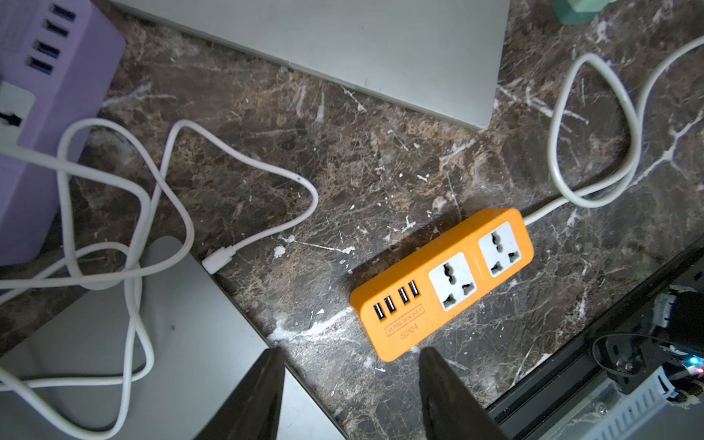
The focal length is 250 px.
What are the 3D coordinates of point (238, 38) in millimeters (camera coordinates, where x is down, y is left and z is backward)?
(-121, 81, -179)

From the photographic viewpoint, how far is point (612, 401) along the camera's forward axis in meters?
0.278

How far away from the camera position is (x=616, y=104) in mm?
285

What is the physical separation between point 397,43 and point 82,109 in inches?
8.85

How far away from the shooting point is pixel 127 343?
0.158 metres

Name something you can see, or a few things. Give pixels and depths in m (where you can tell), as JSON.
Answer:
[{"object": "orange power strip", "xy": [444, 283], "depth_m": 0.200}, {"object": "dark grey laptop", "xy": [167, 345], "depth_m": 0.169}, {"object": "purple power strip", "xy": [38, 111]}]

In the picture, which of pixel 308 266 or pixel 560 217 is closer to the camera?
pixel 308 266

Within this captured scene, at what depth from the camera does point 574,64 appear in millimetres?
243

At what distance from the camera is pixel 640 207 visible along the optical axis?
0.968ft

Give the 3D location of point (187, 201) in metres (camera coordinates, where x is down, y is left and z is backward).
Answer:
(-0.013, 0.121, -0.184)

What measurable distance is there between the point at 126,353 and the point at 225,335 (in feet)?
0.188

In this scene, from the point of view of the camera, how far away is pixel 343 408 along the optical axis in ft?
0.700

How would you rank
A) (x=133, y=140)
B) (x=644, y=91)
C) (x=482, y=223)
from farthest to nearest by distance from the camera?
(x=644, y=91), (x=482, y=223), (x=133, y=140)

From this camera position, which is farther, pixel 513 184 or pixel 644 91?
pixel 644 91

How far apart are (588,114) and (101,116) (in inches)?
17.40

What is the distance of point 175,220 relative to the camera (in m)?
0.182

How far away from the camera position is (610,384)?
10.89 inches

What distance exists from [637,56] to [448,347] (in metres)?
0.374
